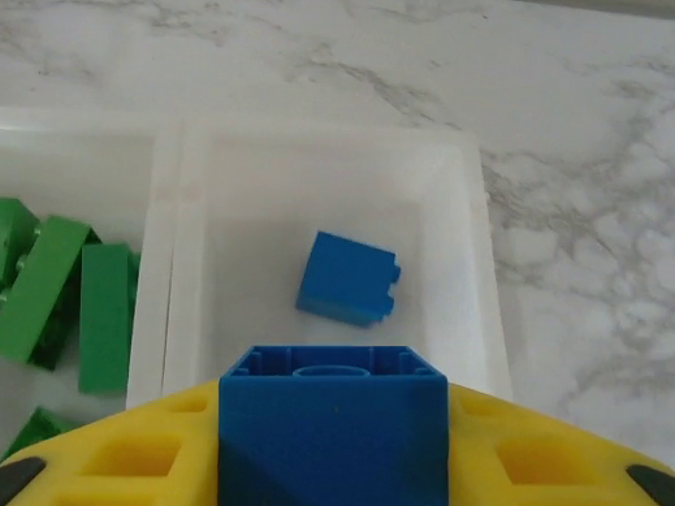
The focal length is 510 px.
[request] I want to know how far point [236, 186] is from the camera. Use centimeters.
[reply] 23.5 centimeters
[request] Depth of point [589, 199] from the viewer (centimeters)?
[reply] 30.9 centimeters
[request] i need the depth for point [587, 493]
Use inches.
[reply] 2.3 inches
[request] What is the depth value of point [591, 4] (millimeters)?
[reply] 375 millimeters
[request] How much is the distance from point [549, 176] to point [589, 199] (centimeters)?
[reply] 2.8 centimeters
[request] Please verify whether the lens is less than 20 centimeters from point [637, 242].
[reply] No
